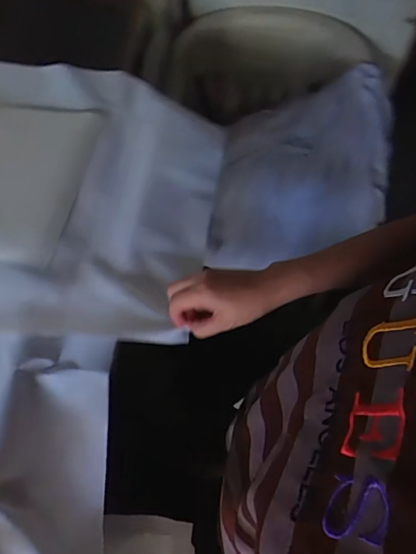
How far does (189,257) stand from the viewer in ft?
2.220

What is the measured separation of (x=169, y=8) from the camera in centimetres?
108.8

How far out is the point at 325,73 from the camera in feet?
4.022

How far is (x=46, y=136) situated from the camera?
30.32 inches

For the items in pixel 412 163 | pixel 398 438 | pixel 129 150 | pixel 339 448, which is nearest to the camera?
pixel 398 438

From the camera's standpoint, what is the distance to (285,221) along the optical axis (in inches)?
43.86

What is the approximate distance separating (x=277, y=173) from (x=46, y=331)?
0.746 meters

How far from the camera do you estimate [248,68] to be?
1156 millimetres

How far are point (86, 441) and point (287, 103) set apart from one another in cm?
106.0

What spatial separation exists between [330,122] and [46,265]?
0.829 m

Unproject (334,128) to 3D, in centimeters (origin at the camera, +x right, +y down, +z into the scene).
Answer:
(31.9, -37.5, 112.2)

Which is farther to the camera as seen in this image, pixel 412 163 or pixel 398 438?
pixel 412 163

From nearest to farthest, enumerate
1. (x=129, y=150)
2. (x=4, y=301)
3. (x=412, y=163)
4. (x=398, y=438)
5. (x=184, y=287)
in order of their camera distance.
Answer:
(x=398, y=438) < (x=184, y=287) < (x=4, y=301) < (x=129, y=150) < (x=412, y=163)

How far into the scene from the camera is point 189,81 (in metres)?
1.211

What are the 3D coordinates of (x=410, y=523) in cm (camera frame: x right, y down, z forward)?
(9.6, 11.7, 21.1)

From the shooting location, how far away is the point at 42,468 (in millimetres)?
522

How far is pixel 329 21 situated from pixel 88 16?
0.597m

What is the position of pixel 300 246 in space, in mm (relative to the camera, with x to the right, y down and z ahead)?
(234, -77, 1127)

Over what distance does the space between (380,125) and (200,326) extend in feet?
2.738

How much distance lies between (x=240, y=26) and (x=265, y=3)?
96mm

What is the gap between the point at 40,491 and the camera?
51.1cm

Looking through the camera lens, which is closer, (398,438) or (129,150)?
(398,438)
